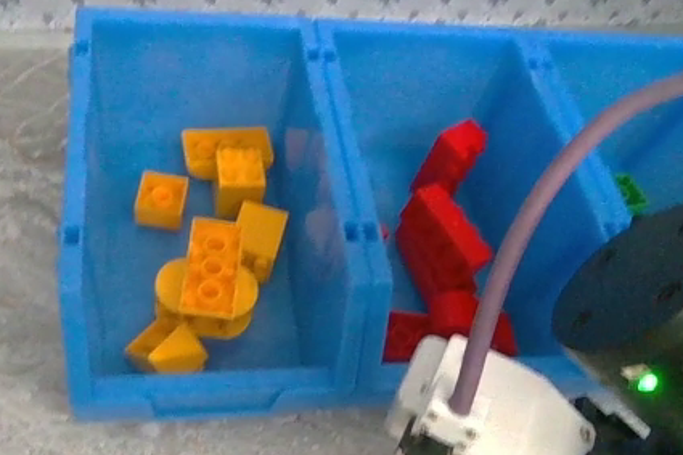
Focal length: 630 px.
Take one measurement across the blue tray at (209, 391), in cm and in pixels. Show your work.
Real size ≈ 25.1 cm
Edges: (381, 405), (398, 22)
Size in the image = √((398 − 381)² + (405 − 22)²) = 383 px
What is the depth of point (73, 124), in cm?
34.3
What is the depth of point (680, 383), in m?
0.160
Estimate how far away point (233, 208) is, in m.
0.442
